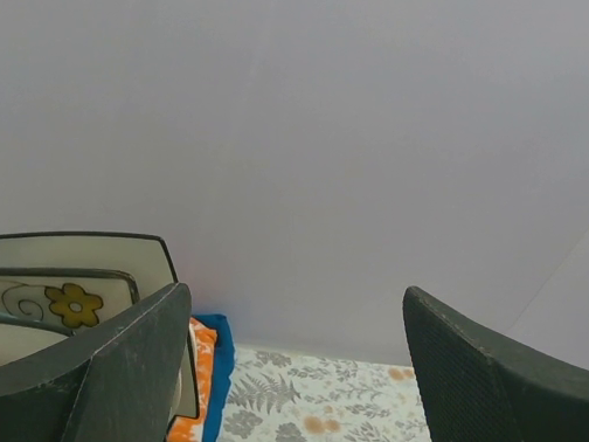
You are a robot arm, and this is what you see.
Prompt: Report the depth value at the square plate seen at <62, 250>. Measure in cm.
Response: Approximately 39.7 cm.

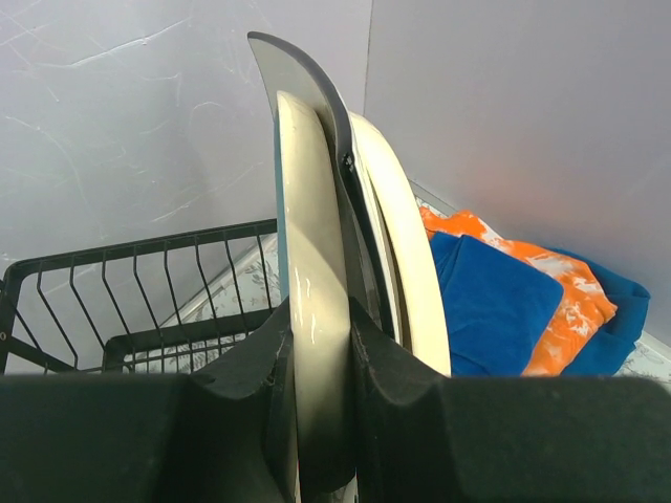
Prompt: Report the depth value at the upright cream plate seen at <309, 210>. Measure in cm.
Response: Approximately 12.0 cm.

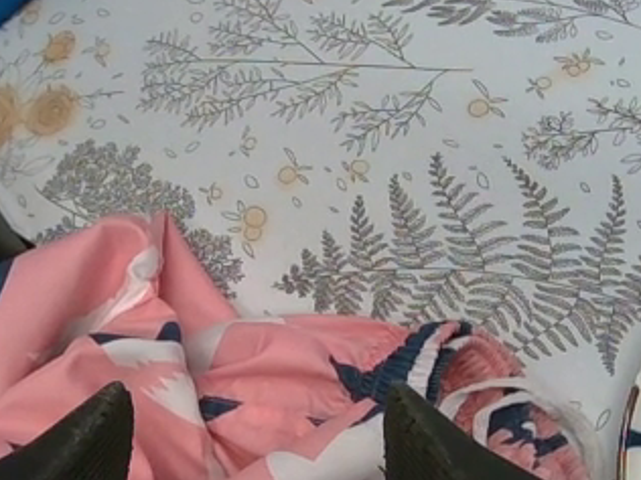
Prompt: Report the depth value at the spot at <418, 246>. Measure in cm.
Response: Approximately 33.7 cm.

